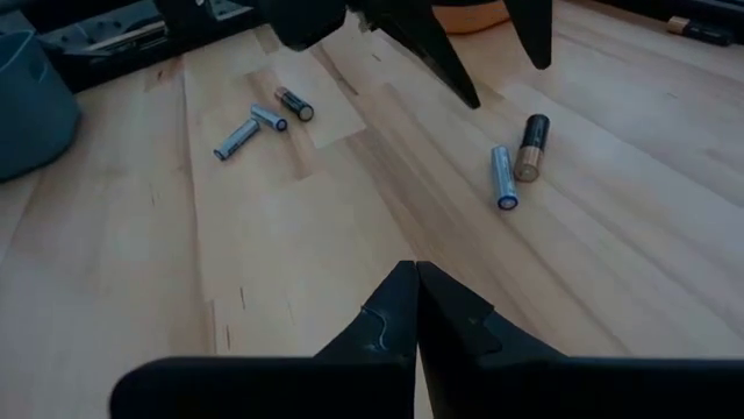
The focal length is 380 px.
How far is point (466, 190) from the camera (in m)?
0.218
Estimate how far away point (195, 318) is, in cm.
19.6
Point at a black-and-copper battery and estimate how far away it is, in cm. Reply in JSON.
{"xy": [530, 153], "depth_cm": 21.2}
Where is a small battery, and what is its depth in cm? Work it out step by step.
Position in the image: (249, 128)
Edge pixels: (218, 156), (256, 122)
Span in pixels = √((256 − 218)² + (156 − 122)²) = 51 px
Real span ≈ 4.1 cm
Distance = focal length × real span ÷ span in pixels = 380 × 4.1 ÷ 51 = 30.5 cm
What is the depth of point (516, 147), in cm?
23.4
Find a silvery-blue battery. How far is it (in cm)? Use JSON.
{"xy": [507, 199], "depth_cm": 19.8}
